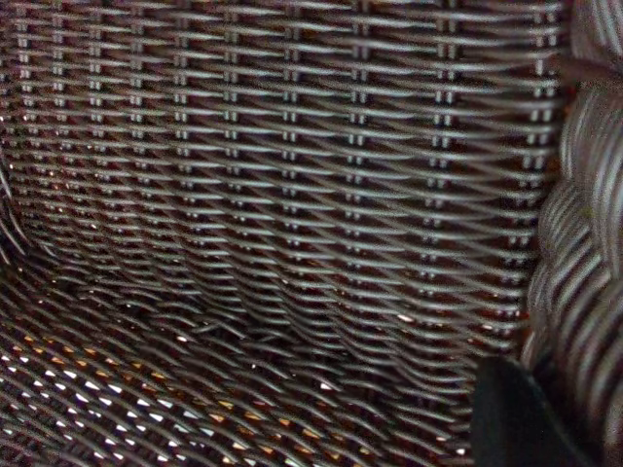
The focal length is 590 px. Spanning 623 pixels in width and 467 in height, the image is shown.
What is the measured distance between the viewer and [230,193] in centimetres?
22.3

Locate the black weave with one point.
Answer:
[292,195]
